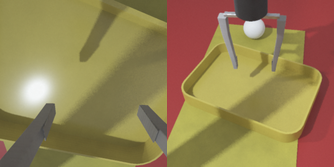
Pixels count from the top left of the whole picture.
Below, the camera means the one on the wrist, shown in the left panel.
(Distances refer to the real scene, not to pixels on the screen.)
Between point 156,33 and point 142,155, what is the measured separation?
186 mm

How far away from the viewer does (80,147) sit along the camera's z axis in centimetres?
17.7

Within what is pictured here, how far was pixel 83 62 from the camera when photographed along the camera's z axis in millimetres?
140

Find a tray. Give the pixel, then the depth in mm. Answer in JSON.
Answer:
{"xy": [80, 73], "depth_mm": 147}

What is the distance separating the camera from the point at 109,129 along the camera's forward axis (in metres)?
0.19

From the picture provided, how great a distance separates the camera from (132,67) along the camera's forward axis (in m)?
0.14

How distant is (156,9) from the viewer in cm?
12.0

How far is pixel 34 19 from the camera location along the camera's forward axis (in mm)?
121

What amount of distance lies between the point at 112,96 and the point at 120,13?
10.0cm

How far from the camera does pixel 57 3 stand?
11.5 centimetres

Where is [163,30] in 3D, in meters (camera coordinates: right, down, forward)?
(0.077, -0.050, 0.109)

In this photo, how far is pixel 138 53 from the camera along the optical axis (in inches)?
5.36

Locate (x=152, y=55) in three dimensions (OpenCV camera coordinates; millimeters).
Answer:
(82, -33, 137)
